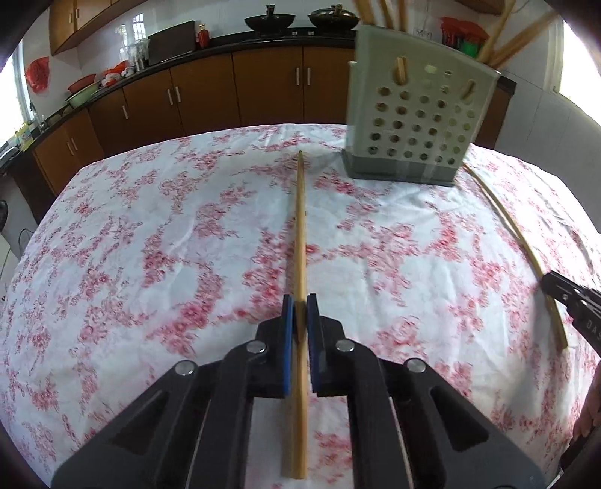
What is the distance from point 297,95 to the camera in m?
1.110

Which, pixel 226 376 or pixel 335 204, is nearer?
pixel 226 376

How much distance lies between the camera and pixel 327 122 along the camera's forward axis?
124.4 centimetres

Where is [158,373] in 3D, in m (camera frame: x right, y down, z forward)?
(-0.082, 0.075, 0.102)

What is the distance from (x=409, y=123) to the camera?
0.164m

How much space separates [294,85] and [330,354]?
135.0 centimetres

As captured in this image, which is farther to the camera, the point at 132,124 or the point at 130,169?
the point at 132,124

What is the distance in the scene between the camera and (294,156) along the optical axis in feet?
0.784

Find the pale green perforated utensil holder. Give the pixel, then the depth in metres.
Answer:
(417, 117), 0.157 metres

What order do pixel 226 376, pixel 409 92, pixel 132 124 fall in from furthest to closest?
pixel 132 124 > pixel 409 92 > pixel 226 376

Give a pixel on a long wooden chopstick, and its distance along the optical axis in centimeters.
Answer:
(299, 233), 16.1 centimeters

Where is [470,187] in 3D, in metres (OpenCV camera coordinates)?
(0.205, -0.070, 0.215)

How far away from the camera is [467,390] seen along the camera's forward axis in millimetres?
90

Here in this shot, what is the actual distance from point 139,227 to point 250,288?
130 millimetres

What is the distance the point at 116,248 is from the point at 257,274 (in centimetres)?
13.9

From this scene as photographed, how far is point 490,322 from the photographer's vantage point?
0.377 feet

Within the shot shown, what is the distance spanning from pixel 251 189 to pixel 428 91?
0.180 meters

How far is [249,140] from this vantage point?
268 millimetres

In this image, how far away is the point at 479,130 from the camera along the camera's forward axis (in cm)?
114.8
